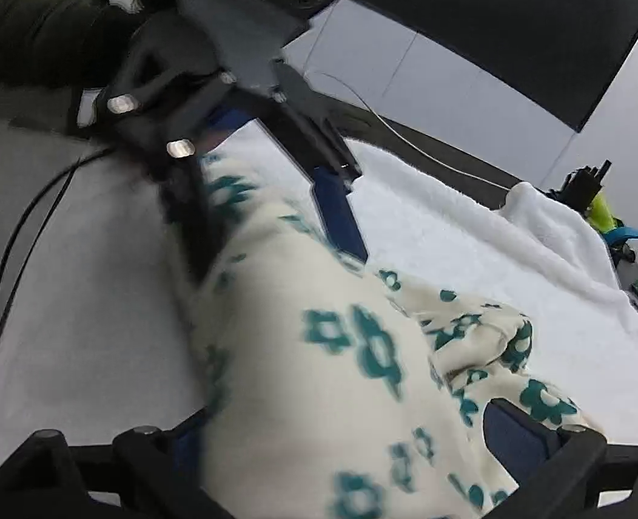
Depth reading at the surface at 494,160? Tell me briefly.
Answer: It's roughly 236.9 cm from the lens.
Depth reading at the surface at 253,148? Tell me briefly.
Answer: Depth: 42.2 cm.
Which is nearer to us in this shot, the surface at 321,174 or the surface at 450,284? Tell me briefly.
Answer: The nearer one is the surface at 321,174.
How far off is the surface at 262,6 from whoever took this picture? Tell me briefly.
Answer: 22.2 cm or so.
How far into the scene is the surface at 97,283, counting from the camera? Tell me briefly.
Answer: It's roughly 20.7 cm from the lens.
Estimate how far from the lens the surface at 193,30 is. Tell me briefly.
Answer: Maybe 19.6 cm.
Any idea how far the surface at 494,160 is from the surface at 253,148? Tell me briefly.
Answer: approx 225.3 cm
